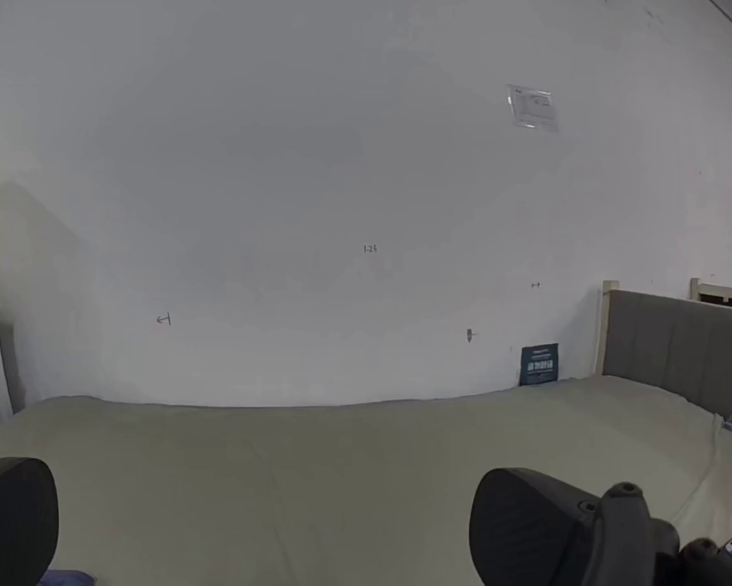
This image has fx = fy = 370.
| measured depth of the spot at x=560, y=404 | 1054 millimeters |
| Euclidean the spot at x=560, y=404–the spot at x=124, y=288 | 1423 millimeters |
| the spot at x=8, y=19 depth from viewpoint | 722 millimeters |
